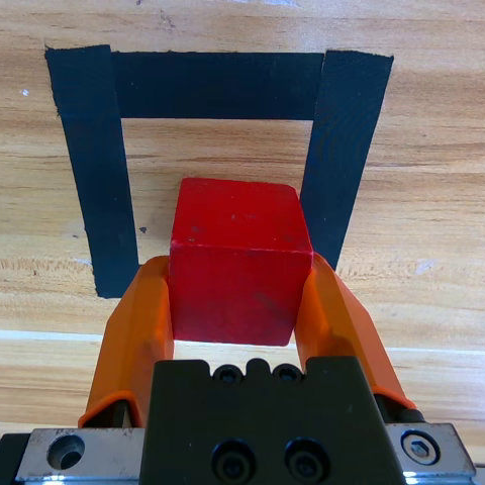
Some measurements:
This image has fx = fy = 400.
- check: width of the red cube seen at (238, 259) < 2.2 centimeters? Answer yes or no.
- No
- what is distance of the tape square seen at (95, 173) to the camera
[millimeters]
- Estimated at 143 millimeters.
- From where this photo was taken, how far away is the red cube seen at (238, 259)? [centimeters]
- Looks like 11.5 centimeters.
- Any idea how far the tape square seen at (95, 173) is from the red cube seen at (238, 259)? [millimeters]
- Approximately 64 millimeters.
